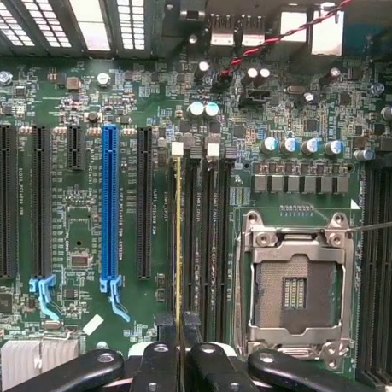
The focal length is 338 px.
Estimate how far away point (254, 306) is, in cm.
21.0
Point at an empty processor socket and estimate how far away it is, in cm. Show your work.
Position in the image: (297, 286)
Edge pixels: (252, 288), (351, 291)
Size in pixels = sqrt((351 - 252)^2 + (291 - 288)^2) = 99 px
Physical size ≈ 6.5 cm
Depth = focal length * physical size / size in pixels = 338 * 6.5 / 99 = 22.2 cm
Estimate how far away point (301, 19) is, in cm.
17.8
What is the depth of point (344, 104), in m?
0.210
